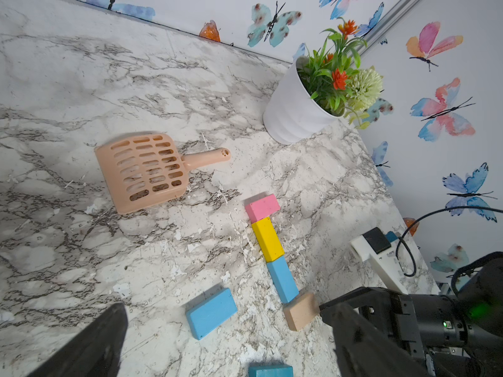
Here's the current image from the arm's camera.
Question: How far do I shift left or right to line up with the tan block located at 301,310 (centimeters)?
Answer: From here, 10.7 centimeters right.

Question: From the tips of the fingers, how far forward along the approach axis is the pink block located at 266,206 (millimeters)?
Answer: Around 242 millimeters forward.

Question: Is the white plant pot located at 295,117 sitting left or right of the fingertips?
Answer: For the white plant pot located at 295,117, it's right.

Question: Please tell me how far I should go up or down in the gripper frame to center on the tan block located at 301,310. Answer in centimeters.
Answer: The up/down offset of the tan block located at 301,310 from the tool axis, in the gripper's own frame, is 19.6 centimeters down.

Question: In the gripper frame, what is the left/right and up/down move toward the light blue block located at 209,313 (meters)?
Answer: The in-plane displacement from the gripper axis to the light blue block located at 209,313 amounts to 0.022 meters left and 0.143 meters down.

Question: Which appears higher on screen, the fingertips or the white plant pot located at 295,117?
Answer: In the camera image, the white plant pot located at 295,117 appears higher than the fingertips.

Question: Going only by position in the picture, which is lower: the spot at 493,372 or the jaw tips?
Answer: In the picture, the spot at 493,372 appears lower than the jaw tips.

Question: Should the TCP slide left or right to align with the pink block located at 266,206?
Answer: Right, as far as I can tell.

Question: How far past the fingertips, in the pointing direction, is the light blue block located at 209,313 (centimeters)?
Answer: 9.9 centimeters in the pointing direction.

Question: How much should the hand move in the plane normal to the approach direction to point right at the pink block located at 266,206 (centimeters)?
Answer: To center the pink block located at 266,206 on the tool axis, the gripper moves 6.4 centimeters right and 9.1 centimeters down.

